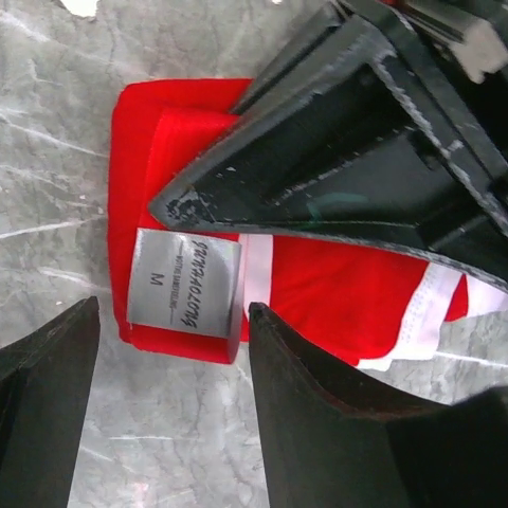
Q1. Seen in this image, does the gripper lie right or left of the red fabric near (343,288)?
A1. Left

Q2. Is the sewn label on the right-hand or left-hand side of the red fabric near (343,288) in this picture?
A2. Left

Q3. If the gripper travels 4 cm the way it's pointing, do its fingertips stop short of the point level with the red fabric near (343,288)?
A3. No

